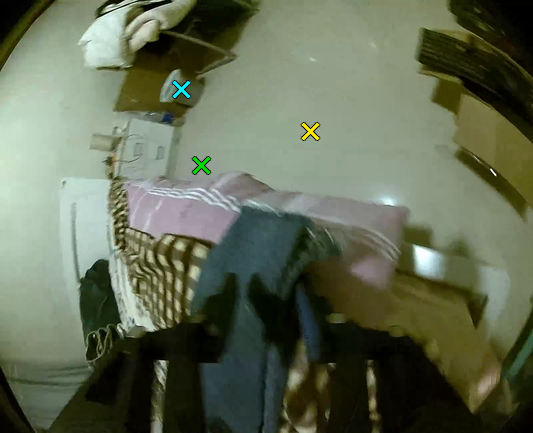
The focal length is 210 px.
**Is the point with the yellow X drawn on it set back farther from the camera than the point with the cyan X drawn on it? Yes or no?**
no

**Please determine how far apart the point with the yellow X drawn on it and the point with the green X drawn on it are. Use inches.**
25.5 in

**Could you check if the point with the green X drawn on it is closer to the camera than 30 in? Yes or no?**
no

